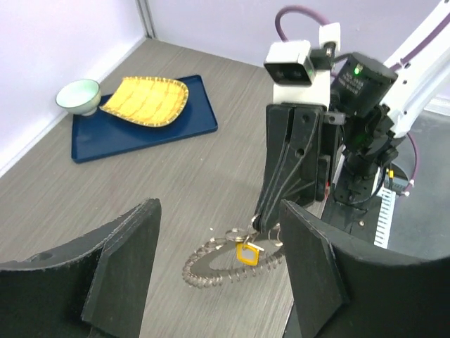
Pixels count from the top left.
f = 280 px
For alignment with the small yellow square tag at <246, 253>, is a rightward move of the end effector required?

Yes.

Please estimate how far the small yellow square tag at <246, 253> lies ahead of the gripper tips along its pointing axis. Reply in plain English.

Along the tool axis, the small yellow square tag at <246, 253> sits beyond the tool tip by 2.6 centimetres.

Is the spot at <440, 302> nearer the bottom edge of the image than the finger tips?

Yes.

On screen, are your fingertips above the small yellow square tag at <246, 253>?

Yes.

